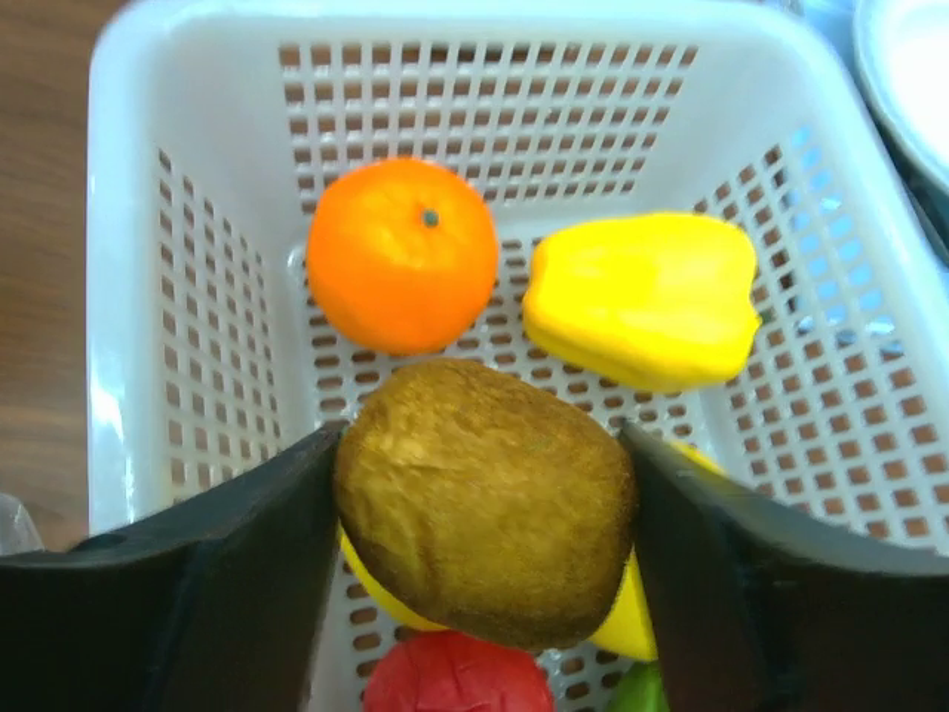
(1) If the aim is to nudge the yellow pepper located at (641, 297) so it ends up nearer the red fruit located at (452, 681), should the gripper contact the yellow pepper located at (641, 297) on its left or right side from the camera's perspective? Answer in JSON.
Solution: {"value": "right"}
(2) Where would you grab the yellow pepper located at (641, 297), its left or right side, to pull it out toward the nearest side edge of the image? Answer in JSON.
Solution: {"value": "right"}
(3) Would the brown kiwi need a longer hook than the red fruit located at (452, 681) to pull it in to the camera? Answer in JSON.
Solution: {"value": "no"}
